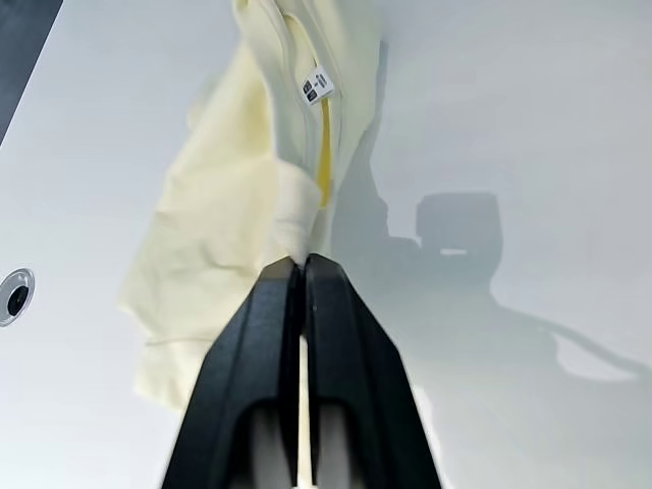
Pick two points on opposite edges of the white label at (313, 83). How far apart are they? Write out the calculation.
True size ~ 1.4 cm
Edges: (308, 75), (322, 98)
Size in the image = sqrt((322 - 308)**2 + (98 - 75)**2) = 27 px
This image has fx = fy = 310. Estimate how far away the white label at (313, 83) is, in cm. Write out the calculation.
Depth = focal length * true size / size in the image = 310 * 1.4 / 27 = 16.1 cm
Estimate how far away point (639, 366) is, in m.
0.15
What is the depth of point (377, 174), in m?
0.23
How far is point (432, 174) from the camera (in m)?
0.22
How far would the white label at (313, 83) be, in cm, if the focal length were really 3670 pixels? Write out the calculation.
Depth = focal length * true size / size in the image = 3670 * 1.4 / 27 = 190.3 cm
